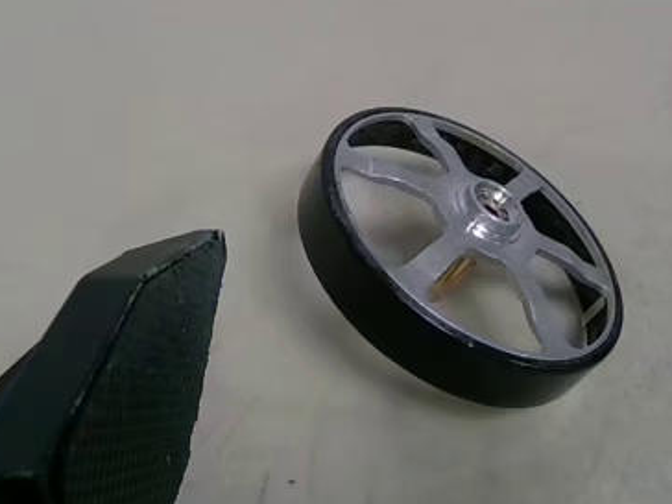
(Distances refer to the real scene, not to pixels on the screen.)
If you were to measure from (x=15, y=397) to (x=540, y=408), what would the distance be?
12.7cm

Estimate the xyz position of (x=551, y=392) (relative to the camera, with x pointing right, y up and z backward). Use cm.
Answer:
(4.4, -2.8, -14.7)

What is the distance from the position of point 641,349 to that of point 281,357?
0.091 meters

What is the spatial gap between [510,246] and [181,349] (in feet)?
0.310

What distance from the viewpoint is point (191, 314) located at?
0.300 ft

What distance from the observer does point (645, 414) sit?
0.168 m

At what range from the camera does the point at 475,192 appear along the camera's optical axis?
0.167 m

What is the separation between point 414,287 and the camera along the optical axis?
14.0 cm

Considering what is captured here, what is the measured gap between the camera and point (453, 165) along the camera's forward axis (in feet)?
0.577

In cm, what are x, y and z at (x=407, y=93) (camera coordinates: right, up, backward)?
(2.4, 5.4, -24.2)

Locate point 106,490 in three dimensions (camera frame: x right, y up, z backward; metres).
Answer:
(-0.020, -0.021, -0.068)

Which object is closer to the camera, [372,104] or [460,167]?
[460,167]

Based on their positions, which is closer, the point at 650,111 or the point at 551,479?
the point at 551,479

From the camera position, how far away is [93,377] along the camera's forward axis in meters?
0.066

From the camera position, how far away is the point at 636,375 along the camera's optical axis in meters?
0.176

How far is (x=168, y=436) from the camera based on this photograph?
83mm

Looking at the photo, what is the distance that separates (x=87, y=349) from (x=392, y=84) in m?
0.194

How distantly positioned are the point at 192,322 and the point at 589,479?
103mm

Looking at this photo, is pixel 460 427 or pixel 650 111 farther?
pixel 650 111

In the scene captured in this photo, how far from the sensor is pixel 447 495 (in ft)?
0.485
